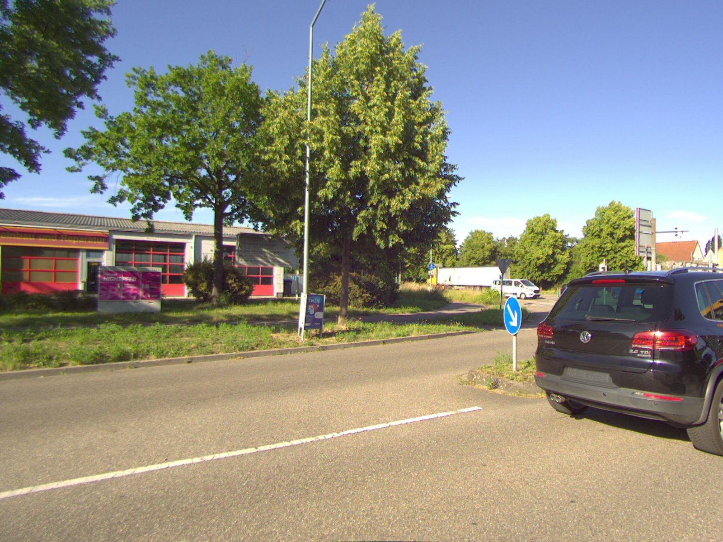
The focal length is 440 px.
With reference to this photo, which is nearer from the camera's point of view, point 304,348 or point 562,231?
point 304,348

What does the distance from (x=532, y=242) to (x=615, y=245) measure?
12.2 meters

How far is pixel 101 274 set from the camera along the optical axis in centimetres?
1644

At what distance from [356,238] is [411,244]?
6.22 ft

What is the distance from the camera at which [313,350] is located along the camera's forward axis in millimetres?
10351

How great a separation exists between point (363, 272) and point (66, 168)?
1270 cm

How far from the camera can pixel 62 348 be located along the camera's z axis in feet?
29.0

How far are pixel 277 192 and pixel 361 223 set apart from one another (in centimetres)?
252

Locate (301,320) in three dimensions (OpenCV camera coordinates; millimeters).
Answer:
(-1540, 1227, 11574)

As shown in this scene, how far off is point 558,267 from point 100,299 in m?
63.6

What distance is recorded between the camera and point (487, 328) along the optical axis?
15.6 m

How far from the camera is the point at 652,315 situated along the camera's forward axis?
3.78m

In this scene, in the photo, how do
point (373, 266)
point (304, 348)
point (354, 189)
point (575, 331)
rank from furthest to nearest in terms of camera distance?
point (373, 266)
point (354, 189)
point (304, 348)
point (575, 331)

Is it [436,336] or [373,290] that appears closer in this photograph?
[436,336]

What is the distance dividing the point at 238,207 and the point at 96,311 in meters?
7.65

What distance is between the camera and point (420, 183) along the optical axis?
40.9 feet

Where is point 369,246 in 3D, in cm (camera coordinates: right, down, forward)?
(30, -81, 1534)

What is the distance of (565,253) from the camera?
67129 mm

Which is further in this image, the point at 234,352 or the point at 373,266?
the point at 373,266

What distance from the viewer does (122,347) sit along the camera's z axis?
9260 millimetres

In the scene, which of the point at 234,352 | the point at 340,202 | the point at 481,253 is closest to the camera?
the point at 234,352

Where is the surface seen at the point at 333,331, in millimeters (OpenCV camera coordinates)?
(-759, 1612, 12370)

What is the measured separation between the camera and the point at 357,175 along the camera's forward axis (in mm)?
12660
